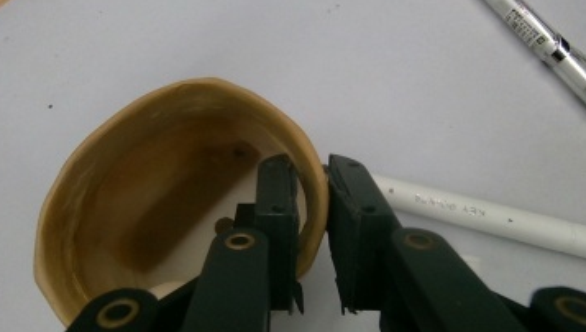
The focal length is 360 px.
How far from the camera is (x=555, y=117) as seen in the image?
0.566 ft

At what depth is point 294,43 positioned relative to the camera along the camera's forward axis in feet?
0.65

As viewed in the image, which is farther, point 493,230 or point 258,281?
point 493,230

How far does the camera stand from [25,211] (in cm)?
18.0

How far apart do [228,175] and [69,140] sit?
0.10m

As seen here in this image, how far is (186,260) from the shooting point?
0.16 metres

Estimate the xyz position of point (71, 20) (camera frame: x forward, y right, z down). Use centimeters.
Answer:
(21.8, -14.2, -9.3)

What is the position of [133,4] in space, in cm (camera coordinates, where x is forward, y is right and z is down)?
(21.8, -10.0, -10.2)

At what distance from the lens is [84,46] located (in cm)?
21.1

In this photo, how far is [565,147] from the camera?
16.8cm

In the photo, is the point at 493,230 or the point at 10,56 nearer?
the point at 493,230

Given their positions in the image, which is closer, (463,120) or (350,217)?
(350,217)

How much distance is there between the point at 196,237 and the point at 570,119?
0.595ft

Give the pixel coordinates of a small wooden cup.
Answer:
[128, 206]

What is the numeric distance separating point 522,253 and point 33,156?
248 mm

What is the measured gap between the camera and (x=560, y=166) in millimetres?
165

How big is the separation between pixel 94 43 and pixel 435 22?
0.20 m

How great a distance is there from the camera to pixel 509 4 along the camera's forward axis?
0.18 meters
